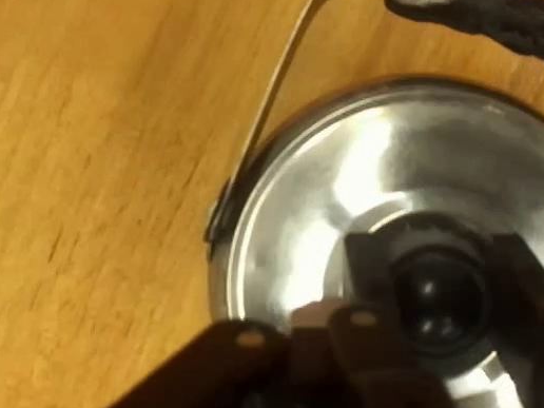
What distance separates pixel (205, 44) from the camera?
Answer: Approx. 26.5 cm.
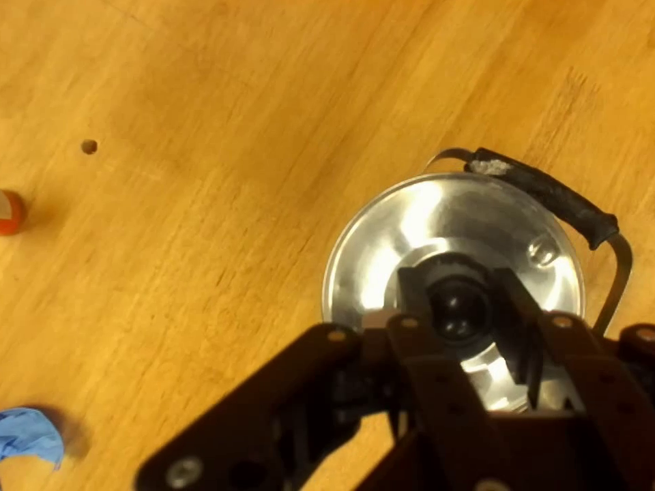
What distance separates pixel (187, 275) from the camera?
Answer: Approx. 30.9 cm.
